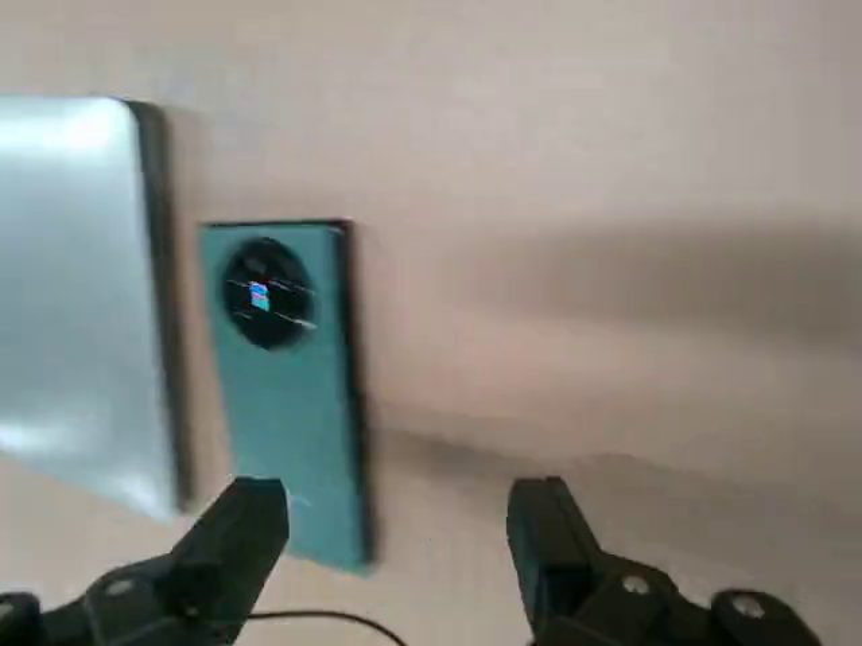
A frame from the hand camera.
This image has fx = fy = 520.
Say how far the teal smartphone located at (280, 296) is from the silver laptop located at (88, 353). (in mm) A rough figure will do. approx 137 mm
